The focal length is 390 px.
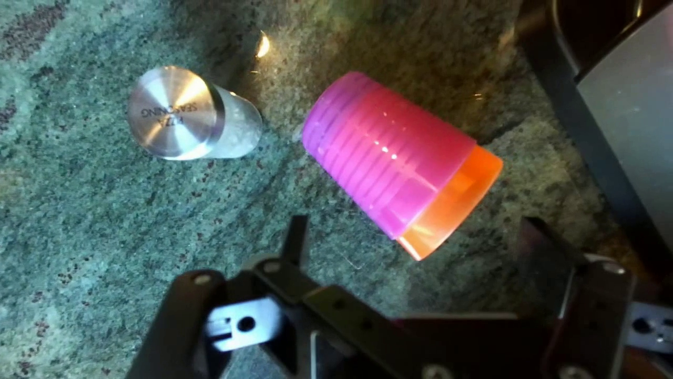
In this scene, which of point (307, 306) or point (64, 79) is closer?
point (307, 306)

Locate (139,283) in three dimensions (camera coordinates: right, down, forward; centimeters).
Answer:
(-15.0, 7.0, 28.9)

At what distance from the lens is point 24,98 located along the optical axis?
0.282 meters

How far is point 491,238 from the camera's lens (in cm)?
27.0

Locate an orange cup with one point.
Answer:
[454, 200]

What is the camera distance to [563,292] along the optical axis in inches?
5.03

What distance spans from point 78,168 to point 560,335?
1.040 feet

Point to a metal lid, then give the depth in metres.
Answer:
[179, 116], 0.183 metres

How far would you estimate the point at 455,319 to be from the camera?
3.81 inches

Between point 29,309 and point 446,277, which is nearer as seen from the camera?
point 446,277

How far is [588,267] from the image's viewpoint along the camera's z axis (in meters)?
0.118

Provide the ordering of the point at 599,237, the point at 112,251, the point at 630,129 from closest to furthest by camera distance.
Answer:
the point at 630,129
the point at 599,237
the point at 112,251

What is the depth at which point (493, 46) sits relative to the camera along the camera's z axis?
0.259 metres

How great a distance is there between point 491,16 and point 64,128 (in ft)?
1.022

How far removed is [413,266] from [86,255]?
0.243m

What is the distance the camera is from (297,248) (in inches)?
5.13

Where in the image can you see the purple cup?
(391, 150)

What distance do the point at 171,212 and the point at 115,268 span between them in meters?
0.062

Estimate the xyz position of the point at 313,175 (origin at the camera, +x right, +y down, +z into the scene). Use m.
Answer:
(-0.019, -0.011, 0.274)

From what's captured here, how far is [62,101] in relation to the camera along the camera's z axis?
11.04 inches
